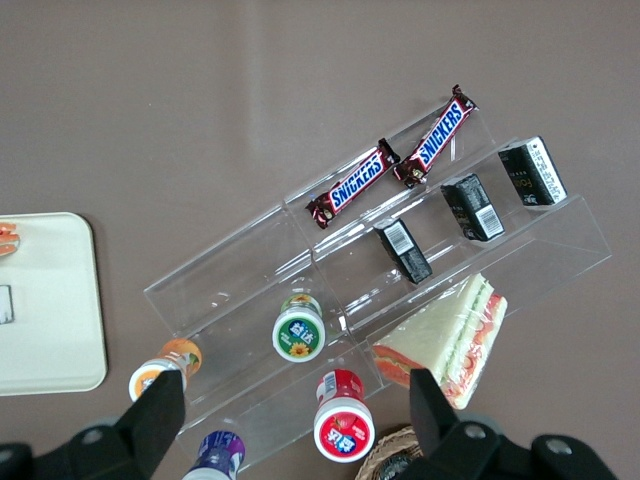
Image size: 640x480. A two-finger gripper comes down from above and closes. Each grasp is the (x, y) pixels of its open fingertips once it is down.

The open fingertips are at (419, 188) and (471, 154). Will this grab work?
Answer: No

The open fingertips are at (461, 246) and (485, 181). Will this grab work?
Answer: Yes

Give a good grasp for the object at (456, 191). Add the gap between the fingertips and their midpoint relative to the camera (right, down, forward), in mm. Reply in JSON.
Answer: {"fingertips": [[448, 221], [494, 201]], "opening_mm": 58, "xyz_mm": [170, -34, 445]}

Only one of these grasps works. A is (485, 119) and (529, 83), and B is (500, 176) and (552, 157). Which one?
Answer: B

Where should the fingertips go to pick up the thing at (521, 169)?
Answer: [[501, 189], [561, 164]]

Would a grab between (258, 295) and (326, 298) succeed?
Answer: No

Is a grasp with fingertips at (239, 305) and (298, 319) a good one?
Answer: No

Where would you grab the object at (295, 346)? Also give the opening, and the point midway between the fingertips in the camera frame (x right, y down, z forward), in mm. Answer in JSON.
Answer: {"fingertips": [[267, 321], [333, 334]], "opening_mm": 76, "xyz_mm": [-27, 98, 432]}

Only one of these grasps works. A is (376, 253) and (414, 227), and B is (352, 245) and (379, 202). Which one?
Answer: A

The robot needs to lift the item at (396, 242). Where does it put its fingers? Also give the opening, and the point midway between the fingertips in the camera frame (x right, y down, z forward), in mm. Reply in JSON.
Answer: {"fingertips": [[381, 260], [419, 236]], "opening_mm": 51, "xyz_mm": [88, 9, 448]}

